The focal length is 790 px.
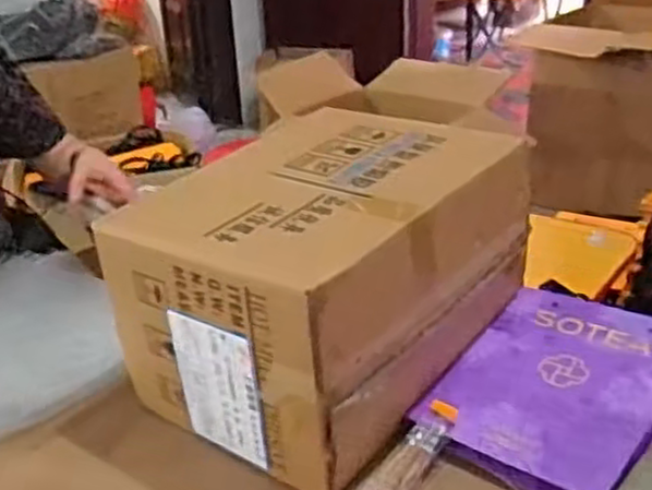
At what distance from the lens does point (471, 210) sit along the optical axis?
2.613 ft

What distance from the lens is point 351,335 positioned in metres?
0.69

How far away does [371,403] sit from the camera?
2.420 ft

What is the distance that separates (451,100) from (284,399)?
1717mm

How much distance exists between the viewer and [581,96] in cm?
229.1

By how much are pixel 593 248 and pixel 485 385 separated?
0.42 m

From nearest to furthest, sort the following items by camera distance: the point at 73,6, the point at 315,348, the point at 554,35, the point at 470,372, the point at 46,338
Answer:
the point at 315,348
the point at 470,372
the point at 46,338
the point at 554,35
the point at 73,6

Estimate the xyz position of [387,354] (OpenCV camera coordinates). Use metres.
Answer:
(0.057, 0.102, 0.740)

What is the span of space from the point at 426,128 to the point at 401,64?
1454mm

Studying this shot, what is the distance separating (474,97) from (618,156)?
0.43m

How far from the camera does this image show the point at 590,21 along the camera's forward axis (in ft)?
8.33

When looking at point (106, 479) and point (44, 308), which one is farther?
point (44, 308)

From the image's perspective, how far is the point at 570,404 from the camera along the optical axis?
2.611 ft

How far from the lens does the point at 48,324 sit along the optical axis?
38.79 inches

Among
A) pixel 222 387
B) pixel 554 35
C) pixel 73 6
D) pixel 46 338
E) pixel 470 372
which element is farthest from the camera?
pixel 73 6

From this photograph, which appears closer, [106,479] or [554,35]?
[106,479]

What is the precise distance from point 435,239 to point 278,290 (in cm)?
18.1

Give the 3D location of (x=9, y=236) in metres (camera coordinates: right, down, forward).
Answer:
(-0.537, -0.015, 1.310)

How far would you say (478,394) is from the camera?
82.6 centimetres

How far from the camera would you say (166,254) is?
0.73 m

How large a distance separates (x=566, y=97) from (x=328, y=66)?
0.69 metres

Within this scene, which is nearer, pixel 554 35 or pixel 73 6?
pixel 554 35

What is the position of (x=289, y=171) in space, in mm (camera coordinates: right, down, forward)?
(-39, -77, 839)
